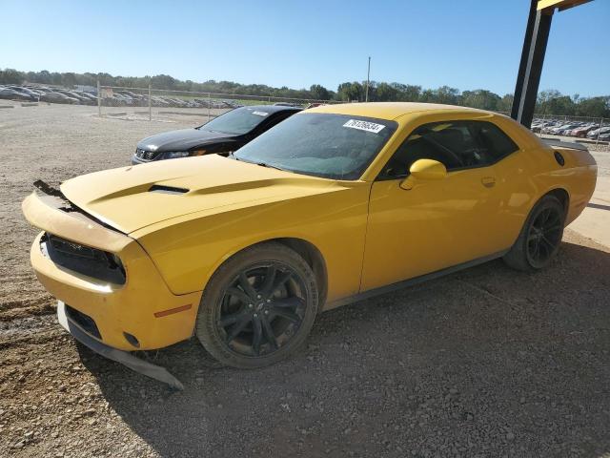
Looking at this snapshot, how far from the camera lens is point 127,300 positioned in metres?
2.18

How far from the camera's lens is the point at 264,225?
252 cm

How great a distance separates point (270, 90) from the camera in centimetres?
6266

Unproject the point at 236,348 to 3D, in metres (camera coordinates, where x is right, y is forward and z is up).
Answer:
(-0.39, 2.64, -0.69)

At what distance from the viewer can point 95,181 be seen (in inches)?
119

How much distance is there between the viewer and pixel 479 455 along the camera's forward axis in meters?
2.15

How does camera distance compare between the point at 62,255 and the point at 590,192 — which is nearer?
the point at 62,255

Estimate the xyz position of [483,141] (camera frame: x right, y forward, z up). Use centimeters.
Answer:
(148, 380, 72)

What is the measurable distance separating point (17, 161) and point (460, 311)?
8948 mm

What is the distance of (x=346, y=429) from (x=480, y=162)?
239 cm

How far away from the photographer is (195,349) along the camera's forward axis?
2881 millimetres

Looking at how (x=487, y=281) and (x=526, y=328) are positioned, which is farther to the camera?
(x=487, y=281)

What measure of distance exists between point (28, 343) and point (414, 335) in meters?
2.49

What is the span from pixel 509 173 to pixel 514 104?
491cm

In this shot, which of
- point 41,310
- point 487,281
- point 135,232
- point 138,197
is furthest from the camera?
point 487,281

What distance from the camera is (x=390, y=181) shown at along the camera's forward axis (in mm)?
3037

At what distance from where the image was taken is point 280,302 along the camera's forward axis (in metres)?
2.72

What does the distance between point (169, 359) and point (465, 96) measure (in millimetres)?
27670

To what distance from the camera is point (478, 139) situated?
3785 mm

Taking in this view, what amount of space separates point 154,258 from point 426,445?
5.18 feet

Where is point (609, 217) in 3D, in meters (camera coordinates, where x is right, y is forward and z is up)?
(4.44, 6.70, 0.17)

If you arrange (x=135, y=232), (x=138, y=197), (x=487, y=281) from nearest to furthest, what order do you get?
(x=135, y=232) < (x=138, y=197) < (x=487, y=281)
